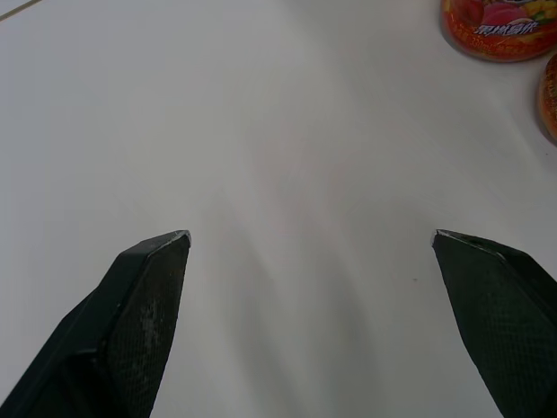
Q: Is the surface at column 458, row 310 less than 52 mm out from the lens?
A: No.
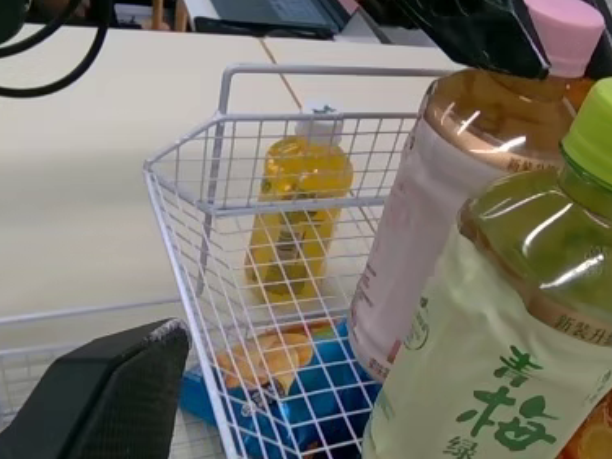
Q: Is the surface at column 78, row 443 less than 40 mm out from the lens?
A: No.
